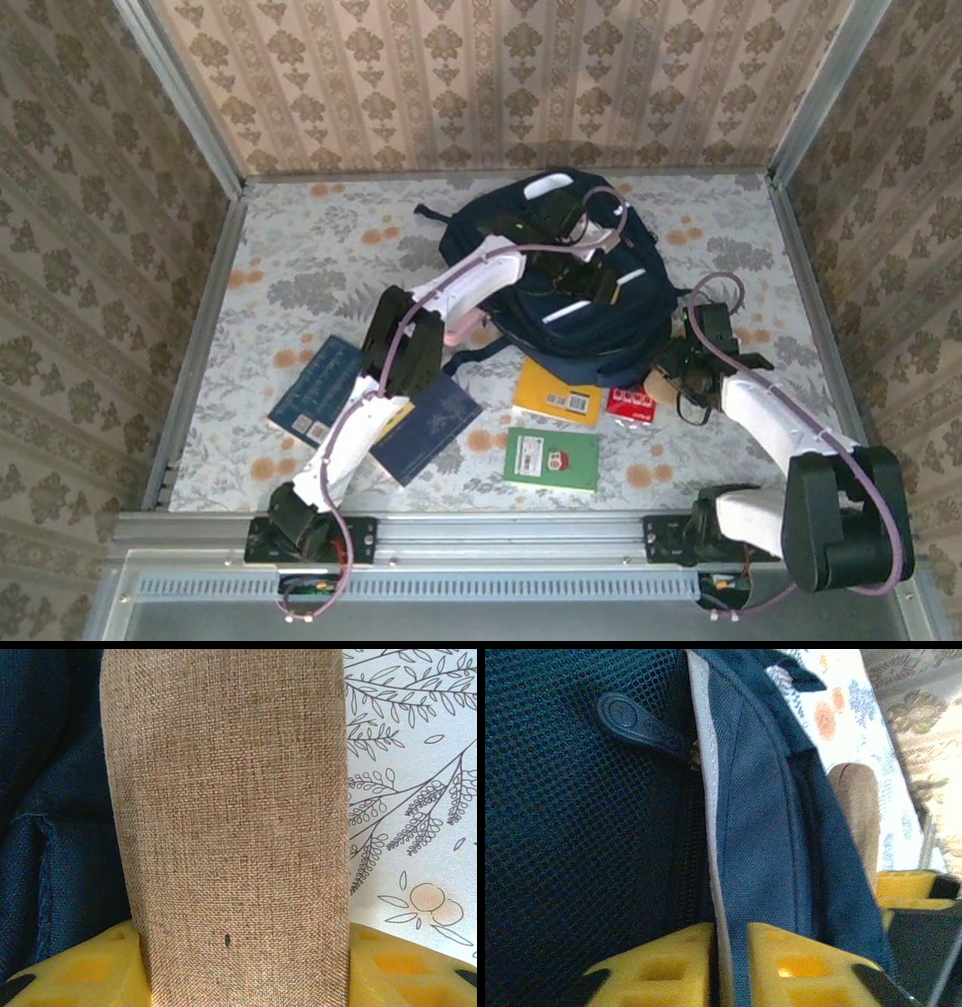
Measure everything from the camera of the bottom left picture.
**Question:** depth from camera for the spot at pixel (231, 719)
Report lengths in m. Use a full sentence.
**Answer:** The distance from the camera to the spot at pixel (231, 719) is 0.064 m.

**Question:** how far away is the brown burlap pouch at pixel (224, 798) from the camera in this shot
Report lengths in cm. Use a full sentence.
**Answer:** The distance between the lens and the brown burlap pouch at pixel (224, 798) is 6.7 cm.

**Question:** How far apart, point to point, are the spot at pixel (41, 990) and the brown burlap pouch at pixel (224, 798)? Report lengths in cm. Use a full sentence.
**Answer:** The actual distance between the spot at pixel (41, 990) and the brown burlap pouch at pixel (224, 798) is close to 5.4 cm.

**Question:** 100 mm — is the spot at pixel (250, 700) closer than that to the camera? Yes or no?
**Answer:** Yes.

